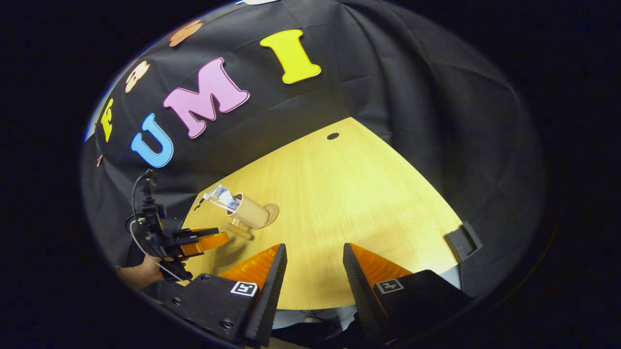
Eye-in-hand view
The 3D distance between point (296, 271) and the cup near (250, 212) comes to 0.20 m.
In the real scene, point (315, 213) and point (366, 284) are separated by 0.29 m, point to point.
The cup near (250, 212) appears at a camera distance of 0.37 m.
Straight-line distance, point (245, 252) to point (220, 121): 0.61 m.
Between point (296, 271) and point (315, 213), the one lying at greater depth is point (315, 213).
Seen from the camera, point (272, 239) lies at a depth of 0.36 m.
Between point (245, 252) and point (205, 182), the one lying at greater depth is point (205, 182).
